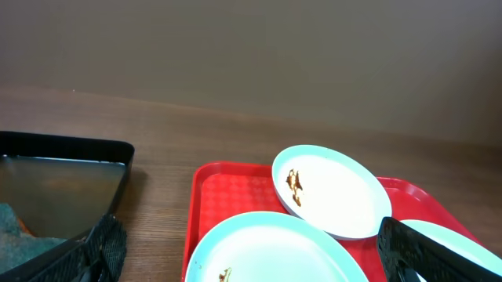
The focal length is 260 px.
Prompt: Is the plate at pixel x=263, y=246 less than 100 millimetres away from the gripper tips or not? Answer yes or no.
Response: no

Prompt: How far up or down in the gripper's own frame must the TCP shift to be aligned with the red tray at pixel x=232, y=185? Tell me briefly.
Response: It's 153 millimetres down in the gripper's frame.

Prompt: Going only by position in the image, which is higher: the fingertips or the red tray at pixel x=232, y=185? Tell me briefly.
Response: In the image, the red tray at pixel x=232, y=185 appears higher than the fingertips.

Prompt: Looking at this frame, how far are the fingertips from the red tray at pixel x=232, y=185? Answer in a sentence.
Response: The straight-line distance between the gripper tips and the red tray at pixel x=232, y=185 is 287 millimetres.

